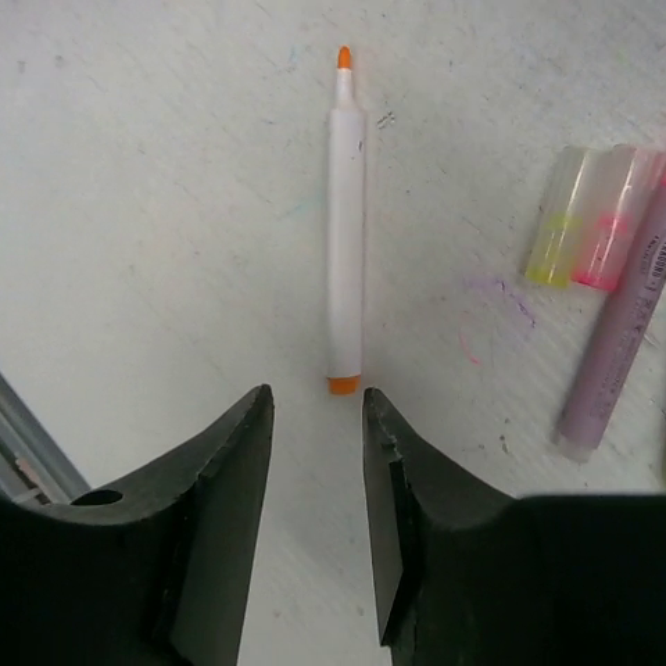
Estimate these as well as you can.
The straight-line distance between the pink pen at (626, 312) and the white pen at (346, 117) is 10.4 centimetres.
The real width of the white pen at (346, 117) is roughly 1.2 centimetres.
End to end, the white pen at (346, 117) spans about 11.3 centimetres.
